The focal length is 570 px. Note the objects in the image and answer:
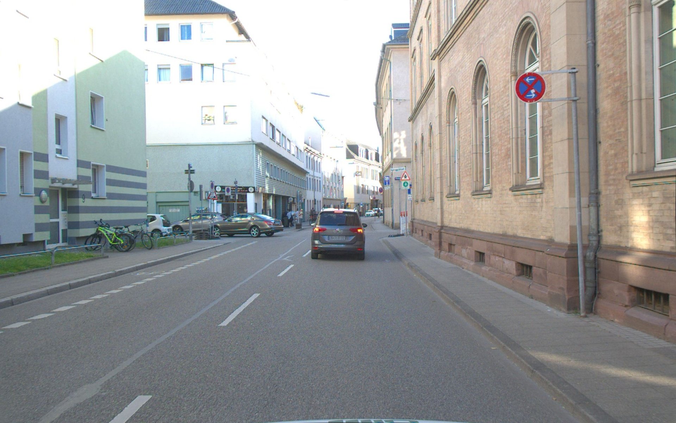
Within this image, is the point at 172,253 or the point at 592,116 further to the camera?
the point at 172,253

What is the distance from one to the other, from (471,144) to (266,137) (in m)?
36.1

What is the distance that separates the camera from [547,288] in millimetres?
8987

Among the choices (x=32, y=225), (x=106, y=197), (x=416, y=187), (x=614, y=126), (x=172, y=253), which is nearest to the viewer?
(x=614, y=126)

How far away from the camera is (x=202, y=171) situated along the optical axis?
42.4 meters

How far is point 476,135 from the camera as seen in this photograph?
13.5m

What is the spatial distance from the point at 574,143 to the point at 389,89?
39222mm

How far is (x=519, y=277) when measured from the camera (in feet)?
33.7

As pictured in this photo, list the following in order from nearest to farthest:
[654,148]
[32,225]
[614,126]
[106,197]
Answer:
[654,148] < [614,126] < [32,225] < [106,197]

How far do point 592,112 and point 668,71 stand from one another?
3.76 feet

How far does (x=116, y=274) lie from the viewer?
1518 cm

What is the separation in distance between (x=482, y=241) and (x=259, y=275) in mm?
5235

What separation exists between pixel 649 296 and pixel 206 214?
34.7 m

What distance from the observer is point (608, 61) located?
7748 mm

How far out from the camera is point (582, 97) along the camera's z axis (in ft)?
26.5

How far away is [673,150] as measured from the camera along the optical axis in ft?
23.0

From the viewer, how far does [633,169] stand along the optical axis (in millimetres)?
7122

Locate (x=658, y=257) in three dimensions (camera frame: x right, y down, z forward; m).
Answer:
(3.68, 0.55, 6.63)

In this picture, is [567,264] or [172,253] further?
[172,253]

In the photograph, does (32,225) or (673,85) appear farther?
(32,225)

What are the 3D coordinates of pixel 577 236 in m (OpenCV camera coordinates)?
(3.25, 0.38, 7.91)

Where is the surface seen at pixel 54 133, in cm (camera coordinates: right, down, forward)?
(-1018, -250, 2001)

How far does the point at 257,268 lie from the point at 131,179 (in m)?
14.0
